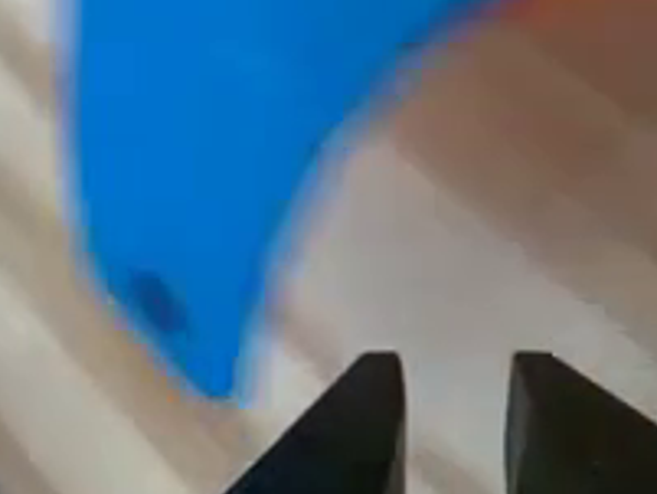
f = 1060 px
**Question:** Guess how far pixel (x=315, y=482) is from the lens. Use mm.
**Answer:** It's roughly 76 millimeters from the lens.

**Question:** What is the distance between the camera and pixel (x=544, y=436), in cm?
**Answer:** 8.6 centimeters, roughly.

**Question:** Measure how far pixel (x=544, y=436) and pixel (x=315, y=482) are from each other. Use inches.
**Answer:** Approximately 0.8 inches.

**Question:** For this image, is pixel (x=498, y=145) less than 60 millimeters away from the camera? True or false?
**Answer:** False

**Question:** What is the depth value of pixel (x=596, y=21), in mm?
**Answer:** Roughly 132 millimeters.

